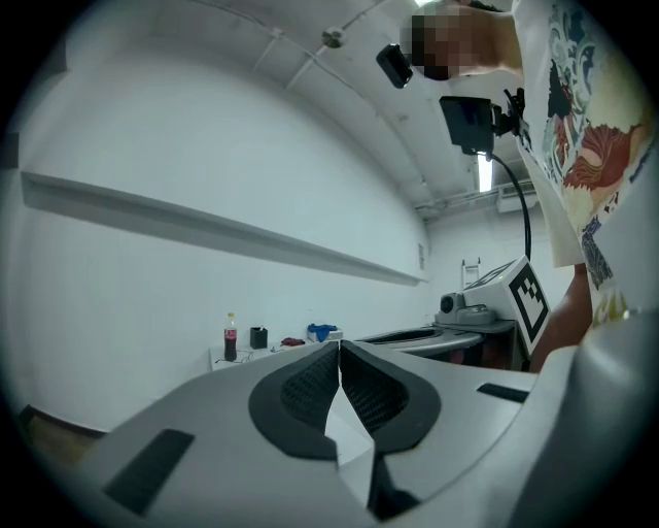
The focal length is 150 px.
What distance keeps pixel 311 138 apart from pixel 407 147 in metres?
1.56

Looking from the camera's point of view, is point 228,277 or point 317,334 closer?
point 228,277

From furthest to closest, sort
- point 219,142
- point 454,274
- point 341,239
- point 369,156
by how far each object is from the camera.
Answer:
point 454,274
point 369,156
point 341,239
point 219,142

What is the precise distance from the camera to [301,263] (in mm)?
1242

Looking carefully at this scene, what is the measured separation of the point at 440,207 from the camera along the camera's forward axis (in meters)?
2.99

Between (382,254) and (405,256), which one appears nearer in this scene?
(382,254)

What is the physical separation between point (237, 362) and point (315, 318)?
0.73 meters

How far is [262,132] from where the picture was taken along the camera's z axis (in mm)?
902

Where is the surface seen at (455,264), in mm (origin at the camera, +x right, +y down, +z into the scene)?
(2775, -6, 3055)

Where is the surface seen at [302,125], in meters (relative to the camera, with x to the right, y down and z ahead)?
(-0.308, -1.330, 1.178)

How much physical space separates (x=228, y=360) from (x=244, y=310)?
0.34 metres

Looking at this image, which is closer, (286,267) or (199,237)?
(199,237)

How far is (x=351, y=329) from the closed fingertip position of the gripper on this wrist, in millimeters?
1588

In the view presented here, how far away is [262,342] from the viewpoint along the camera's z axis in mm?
867

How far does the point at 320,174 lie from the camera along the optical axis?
4.206 feet

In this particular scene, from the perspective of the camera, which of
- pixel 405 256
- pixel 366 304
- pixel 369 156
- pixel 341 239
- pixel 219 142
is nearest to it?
pixel 219 142

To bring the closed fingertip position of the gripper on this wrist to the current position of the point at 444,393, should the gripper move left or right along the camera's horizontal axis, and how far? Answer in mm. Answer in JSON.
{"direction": "right", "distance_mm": 33}

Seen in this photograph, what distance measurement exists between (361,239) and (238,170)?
1.23 metres

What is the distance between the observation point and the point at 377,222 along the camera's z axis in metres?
1.87

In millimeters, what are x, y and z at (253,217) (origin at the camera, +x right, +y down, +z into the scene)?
(-483, -286, 853)

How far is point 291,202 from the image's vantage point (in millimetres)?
1051

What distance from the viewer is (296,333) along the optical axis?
1130mm

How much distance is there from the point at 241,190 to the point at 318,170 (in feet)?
2.42

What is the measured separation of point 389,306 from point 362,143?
2.37 metres

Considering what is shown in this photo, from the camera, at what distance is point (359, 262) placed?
168.9cm

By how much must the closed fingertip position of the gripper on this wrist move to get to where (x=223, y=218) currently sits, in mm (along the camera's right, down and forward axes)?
(-618, -311, 628)

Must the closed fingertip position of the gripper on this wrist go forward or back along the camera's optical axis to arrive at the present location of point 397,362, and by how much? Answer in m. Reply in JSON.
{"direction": "back", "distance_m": 0.039}
